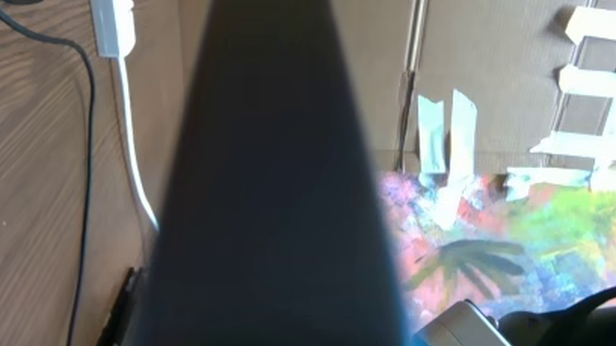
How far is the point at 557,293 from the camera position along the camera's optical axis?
1.25m

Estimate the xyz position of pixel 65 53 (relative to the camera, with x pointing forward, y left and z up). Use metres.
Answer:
(0.418, 0.216, 0.106)

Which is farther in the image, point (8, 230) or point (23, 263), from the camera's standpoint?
point (23, 263)

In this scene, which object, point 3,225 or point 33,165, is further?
point 33,165

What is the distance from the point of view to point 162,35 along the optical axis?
749 mm

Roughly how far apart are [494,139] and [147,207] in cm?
70.9

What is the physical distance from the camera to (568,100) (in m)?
0.99

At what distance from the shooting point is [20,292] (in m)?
0.37

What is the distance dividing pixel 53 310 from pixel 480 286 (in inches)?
40.91

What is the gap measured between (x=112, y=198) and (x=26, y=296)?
0.19 m

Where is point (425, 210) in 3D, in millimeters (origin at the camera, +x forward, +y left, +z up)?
(1108, -257, -82)

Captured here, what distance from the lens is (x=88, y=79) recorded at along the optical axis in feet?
1.54

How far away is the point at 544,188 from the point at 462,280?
0.961 ft

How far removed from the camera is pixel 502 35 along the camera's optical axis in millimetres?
918

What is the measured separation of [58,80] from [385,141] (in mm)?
712

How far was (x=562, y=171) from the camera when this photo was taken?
107.5cm

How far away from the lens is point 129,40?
0.52 m

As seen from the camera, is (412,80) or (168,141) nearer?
(168,141)

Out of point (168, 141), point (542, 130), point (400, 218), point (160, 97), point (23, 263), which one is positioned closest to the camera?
point (23, 263)

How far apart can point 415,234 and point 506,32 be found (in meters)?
0.48

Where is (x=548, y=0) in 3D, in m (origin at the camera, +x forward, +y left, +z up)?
(0.892, -0.436, 0.313)

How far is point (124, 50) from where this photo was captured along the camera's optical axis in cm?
50.7

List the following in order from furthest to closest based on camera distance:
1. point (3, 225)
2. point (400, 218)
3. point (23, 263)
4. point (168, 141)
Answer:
point (400, 218)
point (168, 141)
point (23, 263)
point (3, 225)
